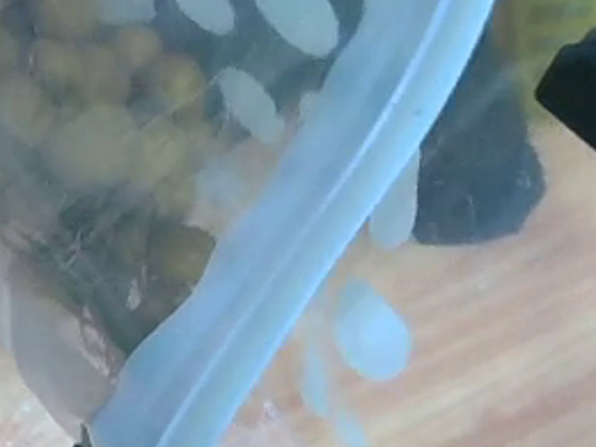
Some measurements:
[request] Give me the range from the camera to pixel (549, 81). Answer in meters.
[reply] roughly 0.169 meters
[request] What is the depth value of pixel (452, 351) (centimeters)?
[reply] roughly 47.2 centimeters
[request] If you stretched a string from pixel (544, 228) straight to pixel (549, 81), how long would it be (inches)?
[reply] roughly 13.6 inches
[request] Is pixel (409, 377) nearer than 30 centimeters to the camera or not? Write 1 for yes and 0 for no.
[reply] 0
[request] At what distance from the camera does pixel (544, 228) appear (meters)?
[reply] roughly 0.501 meters
